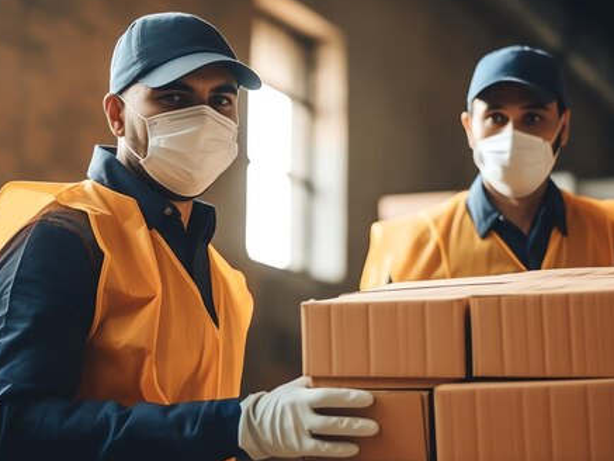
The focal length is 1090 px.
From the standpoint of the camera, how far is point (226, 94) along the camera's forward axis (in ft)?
7.81

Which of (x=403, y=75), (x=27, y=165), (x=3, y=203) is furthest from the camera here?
(x=403, y=75)

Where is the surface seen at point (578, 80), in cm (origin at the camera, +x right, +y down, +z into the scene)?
(317, -175, 1270)

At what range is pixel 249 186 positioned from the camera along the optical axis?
7.54 metres

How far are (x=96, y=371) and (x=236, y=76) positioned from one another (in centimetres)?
74

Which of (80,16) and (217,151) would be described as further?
(80,16)

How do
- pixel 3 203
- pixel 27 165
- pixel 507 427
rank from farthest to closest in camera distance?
pixel 27 165, pixel 3 203, pixel 507 427

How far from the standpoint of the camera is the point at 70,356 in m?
1.87

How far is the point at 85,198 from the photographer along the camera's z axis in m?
2.11

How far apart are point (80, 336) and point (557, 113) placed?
1872 millimetres

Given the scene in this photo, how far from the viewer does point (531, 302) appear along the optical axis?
1.57 m

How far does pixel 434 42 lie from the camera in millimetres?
10343

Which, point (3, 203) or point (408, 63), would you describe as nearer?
point (3, 203)

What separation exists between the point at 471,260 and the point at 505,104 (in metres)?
0.49

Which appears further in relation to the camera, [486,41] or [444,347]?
[486,41]

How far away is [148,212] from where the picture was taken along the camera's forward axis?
223 centimetres

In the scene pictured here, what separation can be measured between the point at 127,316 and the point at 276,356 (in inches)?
226

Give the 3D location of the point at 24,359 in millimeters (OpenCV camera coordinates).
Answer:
(-470, 214, 1812)

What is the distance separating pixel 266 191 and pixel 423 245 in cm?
469

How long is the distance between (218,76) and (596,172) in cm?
1139

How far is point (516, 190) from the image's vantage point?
3.23 m

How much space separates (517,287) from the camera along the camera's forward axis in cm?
170

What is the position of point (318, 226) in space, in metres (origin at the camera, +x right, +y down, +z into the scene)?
(0.09, -0.03, 8.52)
